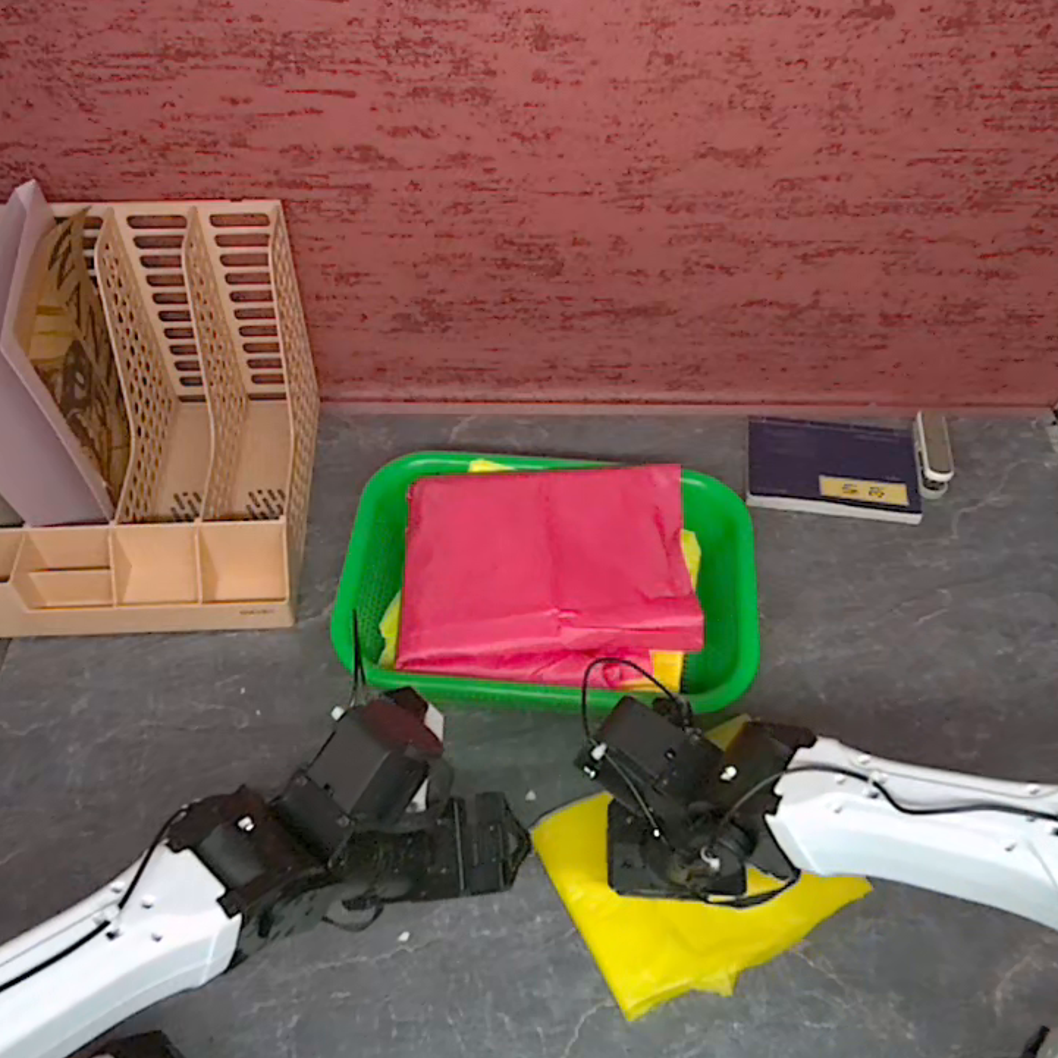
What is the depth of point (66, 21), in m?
0.917
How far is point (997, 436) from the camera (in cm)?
121.7
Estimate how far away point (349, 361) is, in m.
1.215
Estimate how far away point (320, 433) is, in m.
1.207
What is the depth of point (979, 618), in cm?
106.5
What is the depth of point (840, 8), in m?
0.903
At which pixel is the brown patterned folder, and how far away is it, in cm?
(71, 333), 101.4 cm
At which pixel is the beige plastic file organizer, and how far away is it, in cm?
(201, 534), 100.5 cm
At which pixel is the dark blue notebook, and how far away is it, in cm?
(821, 470), 116.0 cm
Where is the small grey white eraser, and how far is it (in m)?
(929, 480), 1.143 m
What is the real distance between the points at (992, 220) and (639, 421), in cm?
41.9
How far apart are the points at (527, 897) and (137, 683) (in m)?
0.423
